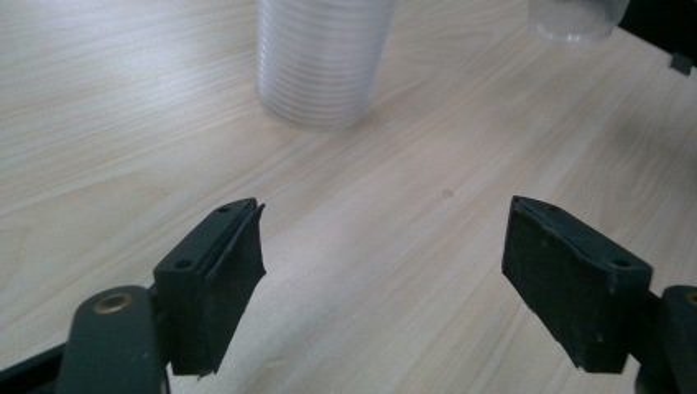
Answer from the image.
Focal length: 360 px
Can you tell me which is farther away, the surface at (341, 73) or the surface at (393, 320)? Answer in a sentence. Of the surface at (341, 73) and the surface at (393, 320), the one with the larger depth is the surface at (341, 73).
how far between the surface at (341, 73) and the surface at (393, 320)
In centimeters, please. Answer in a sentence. The surface at (393, 320) lies at a distance from the surface at (341, 73) of about 12 cm.
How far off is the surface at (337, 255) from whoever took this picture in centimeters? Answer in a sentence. The image puts the surface at (337, 255) at a depth of 17 cm.
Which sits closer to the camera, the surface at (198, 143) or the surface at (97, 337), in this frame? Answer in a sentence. Between the surface at (198, 143) and the surface at (97, 337), the one that comes first in depth is the surface at (97, 337).
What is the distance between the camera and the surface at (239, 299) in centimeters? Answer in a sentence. The distance between the lens and the surface at (239, 299) is 8 cm.
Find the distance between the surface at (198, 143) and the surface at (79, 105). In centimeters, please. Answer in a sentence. The distance of the surface at (198, 143) from the surface at (79, 105) is about 7 cm.
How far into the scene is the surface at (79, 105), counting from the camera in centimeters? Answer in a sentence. The surface at (79, 105) sits 19 cm from the camera.
